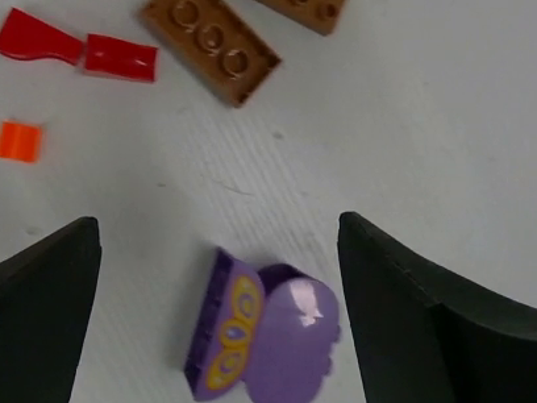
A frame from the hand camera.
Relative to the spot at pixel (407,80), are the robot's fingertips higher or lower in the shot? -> lower
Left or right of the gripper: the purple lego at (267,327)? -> right
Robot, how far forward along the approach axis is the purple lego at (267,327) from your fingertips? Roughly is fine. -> 0.01 metres
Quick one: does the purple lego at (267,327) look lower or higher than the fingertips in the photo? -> lower
